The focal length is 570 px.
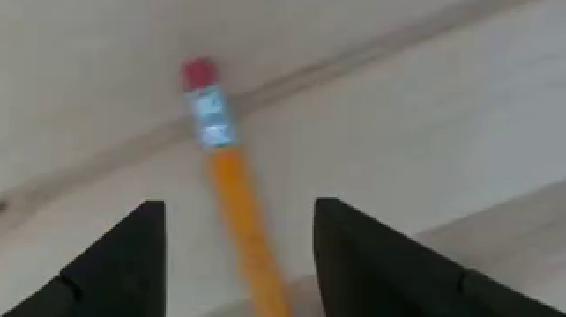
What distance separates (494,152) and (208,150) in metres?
0.07

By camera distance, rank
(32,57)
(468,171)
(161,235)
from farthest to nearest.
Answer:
1. (468,171)
2. (32,57)
3. (161,235)

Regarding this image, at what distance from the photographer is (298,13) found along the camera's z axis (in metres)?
0.13

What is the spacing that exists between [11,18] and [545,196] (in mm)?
131

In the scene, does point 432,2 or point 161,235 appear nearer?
point 161,235

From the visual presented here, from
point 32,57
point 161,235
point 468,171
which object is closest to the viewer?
point 161,235

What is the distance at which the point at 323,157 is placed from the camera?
0.14 metres

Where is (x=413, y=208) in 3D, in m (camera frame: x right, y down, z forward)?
(0.030, 0.012, 0.144)

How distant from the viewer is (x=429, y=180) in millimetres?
142

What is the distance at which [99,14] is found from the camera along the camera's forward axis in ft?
0.40

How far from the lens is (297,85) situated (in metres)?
0.13

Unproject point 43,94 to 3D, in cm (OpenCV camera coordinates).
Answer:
(-5.5, -1.5, 12.3)

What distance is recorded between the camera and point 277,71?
13.0cm

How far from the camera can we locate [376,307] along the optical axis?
81 mm

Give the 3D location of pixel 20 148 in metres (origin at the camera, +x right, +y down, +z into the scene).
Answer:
(-0.061, -0.002, 0.126)

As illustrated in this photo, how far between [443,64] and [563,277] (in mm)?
62

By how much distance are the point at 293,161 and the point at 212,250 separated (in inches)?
1.16

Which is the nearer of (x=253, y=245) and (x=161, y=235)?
(x=161, y=235)

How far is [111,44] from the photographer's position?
0.12 m

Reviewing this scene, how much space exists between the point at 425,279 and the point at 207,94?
2.74 inches

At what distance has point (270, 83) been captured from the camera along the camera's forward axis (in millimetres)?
130
